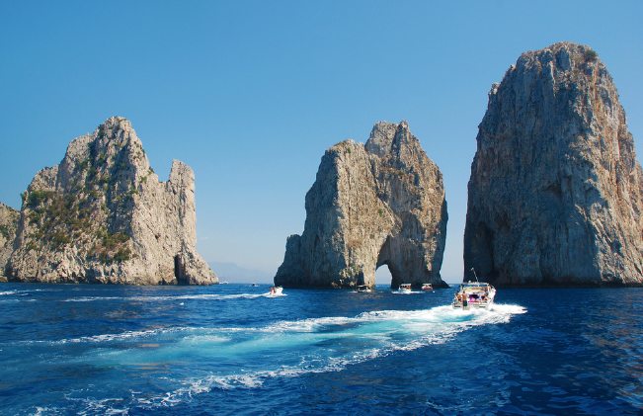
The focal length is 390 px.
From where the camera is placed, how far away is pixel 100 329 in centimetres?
2403

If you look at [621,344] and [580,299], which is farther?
[580,299]

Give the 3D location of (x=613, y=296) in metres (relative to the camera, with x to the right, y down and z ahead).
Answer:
(35.20, 10.70, 46.72)

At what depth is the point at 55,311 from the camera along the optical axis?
32812 mm

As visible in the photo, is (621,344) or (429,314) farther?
(429,314)

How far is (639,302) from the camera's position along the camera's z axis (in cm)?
3850

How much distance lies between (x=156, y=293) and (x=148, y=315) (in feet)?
109

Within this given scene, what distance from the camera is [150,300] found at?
4638 centimetres

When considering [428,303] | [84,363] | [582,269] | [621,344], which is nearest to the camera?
[84,363]

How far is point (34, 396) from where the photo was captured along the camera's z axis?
37.7 feet

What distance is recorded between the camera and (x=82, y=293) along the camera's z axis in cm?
5547

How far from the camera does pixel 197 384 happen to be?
42.0 ft

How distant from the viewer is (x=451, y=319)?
94.1 ft

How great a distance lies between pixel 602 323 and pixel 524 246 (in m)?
59.4

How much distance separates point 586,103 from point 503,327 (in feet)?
243

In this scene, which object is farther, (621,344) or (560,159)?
(560,159)

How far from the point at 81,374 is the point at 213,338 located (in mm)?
7992

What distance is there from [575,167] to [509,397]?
79106 millimetres

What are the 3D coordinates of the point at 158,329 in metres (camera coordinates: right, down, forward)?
(-10.20, 7.61, 24.30)

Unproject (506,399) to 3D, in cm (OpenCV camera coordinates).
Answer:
(546, 566, 1147)

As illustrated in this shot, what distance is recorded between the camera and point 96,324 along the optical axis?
26.1 metres

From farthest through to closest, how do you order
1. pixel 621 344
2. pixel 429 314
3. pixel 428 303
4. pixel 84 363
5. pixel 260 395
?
pixel 428 303 → pixel 429 314 → pixel 621 344 → pixel 84 363 → pixel 260 395

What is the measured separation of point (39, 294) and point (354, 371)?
52.7 metres
